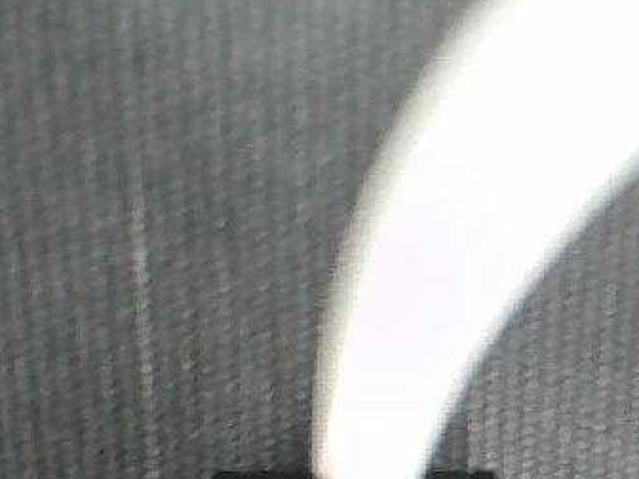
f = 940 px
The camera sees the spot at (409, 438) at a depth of 4.0 inches.
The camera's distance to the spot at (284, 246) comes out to 3.9 inches.
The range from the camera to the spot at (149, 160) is 3.8 inches.
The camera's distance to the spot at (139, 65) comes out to 3.7 inches.
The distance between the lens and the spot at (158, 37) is 3.7 inches.
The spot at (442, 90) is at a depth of 3.8 inches.
